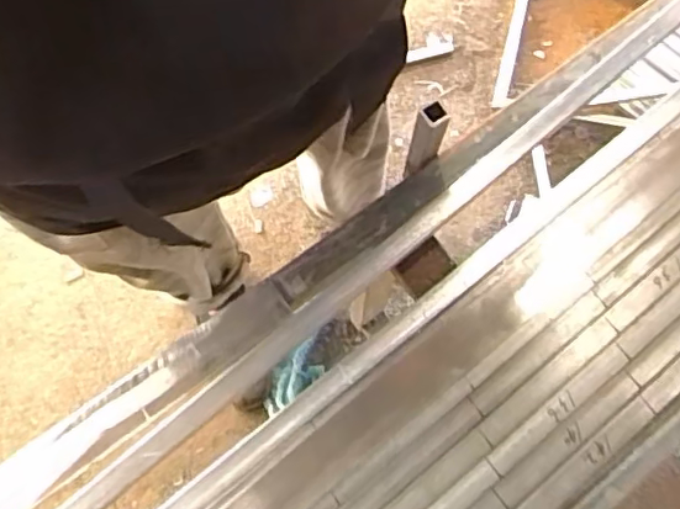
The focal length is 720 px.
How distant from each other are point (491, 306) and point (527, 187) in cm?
77.8

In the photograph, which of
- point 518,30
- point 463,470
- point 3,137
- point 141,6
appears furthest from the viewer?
point 518,30

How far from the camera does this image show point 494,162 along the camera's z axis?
0.61m

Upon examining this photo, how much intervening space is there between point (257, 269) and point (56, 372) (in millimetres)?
376

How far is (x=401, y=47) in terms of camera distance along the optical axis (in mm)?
377

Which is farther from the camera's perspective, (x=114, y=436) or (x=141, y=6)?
(x=114, y=436)

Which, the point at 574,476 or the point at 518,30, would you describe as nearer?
the point at 574,476

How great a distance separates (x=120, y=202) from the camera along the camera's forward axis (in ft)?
1.14

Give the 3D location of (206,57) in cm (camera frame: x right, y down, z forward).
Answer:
(-5.1, -7.8, 27.6)

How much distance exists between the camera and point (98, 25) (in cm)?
24.5

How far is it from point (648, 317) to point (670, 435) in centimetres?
9.4

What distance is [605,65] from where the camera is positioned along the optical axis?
0.62 metres

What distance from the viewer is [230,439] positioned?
3.951 ft

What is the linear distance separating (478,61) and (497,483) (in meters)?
0.96

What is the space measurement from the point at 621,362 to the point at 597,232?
10.5 cm

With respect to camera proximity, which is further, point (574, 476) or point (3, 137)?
point (574, 476)

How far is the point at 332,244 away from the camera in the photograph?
0.61 meters

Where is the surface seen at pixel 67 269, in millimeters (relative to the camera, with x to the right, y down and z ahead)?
(-478, 17, 1314)

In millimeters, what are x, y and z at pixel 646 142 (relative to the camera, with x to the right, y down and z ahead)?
(261, -97, 586)

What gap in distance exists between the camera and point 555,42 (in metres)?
1.34

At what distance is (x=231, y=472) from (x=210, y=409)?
5.0cm

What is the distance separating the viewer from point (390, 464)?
55.6 cm

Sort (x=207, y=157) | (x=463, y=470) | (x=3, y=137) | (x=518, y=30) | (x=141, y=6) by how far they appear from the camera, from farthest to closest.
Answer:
(x=518, y=30), (x=463, y=470), (x=207, y=157), (x=3, y=137), (x=141, y=6)
